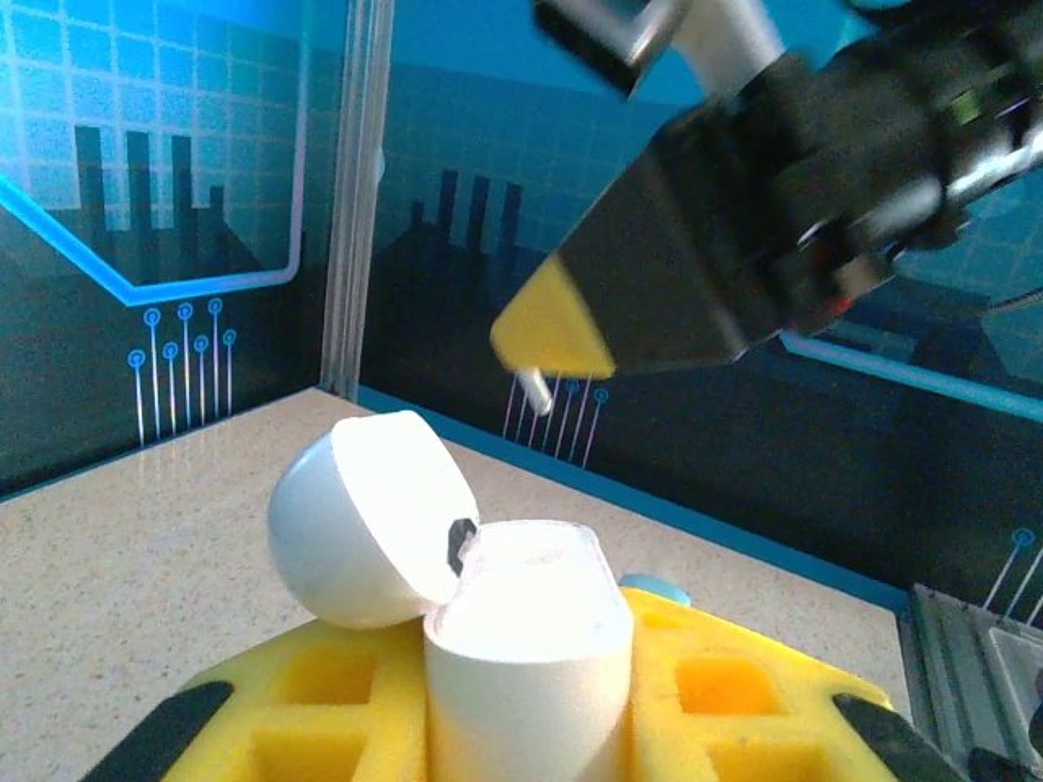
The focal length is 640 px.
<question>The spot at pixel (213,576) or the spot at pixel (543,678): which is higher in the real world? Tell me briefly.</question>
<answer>The spot at pixel (543,678) is higher.</answer>
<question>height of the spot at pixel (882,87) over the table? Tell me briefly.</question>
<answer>Its height is 37.0 cm.</answer>
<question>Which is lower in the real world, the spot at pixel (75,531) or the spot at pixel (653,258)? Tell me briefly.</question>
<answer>The spot at pixel (75,531) is lower.</answer>
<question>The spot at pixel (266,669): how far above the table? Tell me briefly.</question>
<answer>Its height is 28.6 cm.</answer>
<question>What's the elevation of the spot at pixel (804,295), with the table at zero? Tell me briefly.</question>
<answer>It's 31.7 cm up.</answer>
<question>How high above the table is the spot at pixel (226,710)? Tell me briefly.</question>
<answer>It's 28.7 cm up.</answer>
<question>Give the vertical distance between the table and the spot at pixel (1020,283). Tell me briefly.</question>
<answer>Its height is 30.6 cm.</answer>
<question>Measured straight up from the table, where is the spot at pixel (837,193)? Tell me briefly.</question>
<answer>It's 34.2 cm up.</answer>
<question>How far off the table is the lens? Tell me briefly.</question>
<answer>It's 33.9 cm up.</answer>
